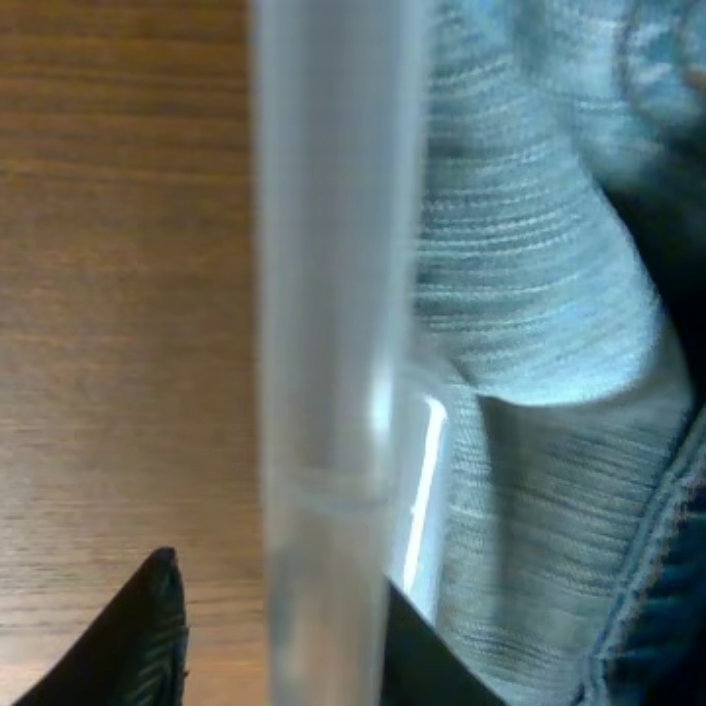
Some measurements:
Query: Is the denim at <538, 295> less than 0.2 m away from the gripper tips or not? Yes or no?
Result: Yes
